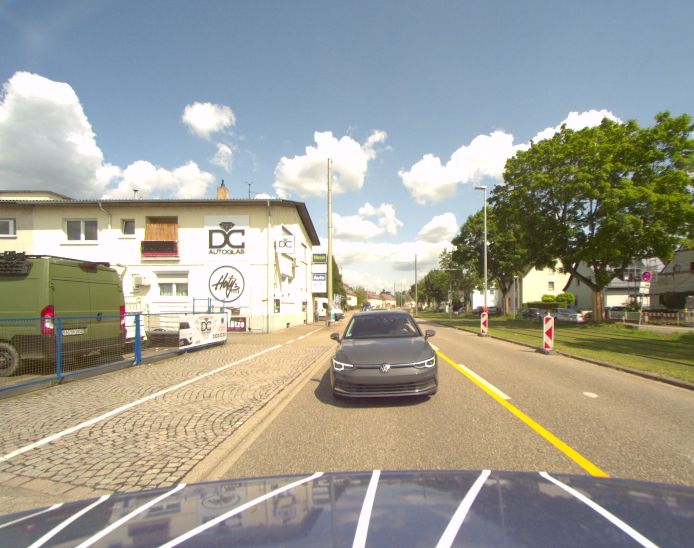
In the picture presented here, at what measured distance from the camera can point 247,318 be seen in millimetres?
18340

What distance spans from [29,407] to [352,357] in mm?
5313

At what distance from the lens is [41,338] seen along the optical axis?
703cm

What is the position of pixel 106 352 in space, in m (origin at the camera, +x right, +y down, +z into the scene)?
(-5.94, 2.00, 8.58)

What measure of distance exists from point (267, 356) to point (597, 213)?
23.4 meters

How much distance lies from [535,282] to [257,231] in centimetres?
5497

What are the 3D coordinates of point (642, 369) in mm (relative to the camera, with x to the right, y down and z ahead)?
(7405, 2375, 7237)

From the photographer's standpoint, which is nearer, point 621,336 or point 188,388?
point 188,388

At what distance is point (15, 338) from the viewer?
18.9ft

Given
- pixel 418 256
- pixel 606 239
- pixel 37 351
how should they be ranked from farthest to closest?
pixel 418 256
pixel 606 239
pixel 37 351

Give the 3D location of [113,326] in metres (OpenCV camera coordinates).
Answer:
(-5.91, 1.39, 8.84)

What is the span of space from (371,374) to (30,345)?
5.81 m

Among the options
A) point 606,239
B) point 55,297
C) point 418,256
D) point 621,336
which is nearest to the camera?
point 55,297

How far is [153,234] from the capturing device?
752 inches

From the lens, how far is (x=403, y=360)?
4.88m

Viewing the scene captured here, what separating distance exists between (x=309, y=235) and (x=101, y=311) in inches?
798

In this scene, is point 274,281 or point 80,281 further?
point 274,281

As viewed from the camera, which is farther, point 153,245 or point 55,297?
point 153,245

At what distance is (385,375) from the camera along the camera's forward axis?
15.1ft

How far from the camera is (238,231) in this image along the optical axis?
18.9 m

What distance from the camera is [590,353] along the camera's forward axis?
9.93m

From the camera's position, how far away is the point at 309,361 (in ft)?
32.4

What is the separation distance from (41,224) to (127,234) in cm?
454
